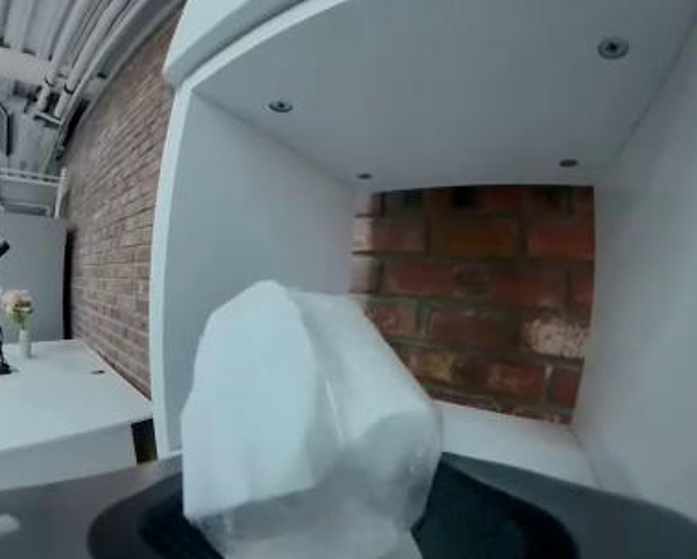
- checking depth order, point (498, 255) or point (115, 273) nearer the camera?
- point (498, 255)
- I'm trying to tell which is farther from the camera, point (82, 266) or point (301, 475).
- point (82, 266)
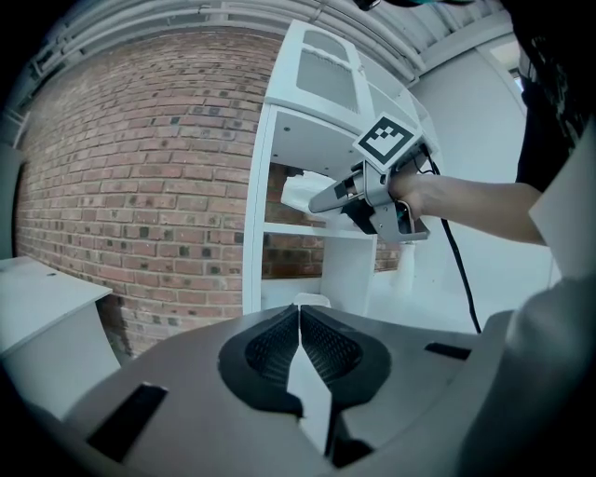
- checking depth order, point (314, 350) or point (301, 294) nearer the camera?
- point (314, 350)
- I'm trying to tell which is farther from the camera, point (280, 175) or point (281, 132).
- point (280, 175)
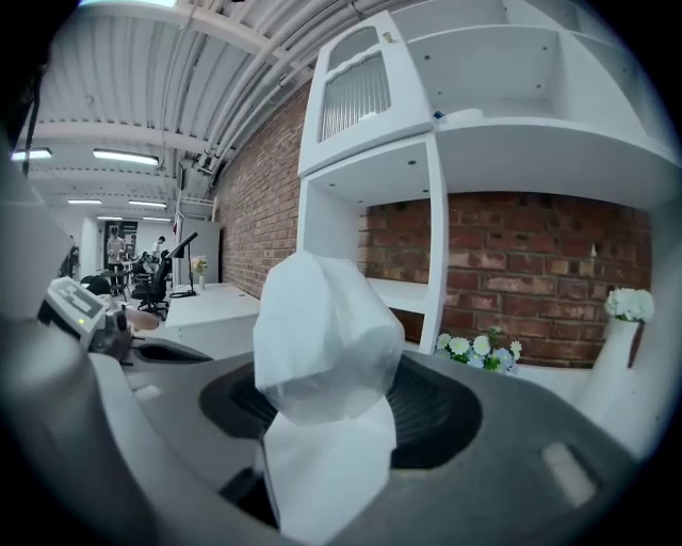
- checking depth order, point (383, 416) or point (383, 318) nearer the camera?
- point (383, 318)
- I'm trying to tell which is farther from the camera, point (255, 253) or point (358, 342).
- point (255, 253)
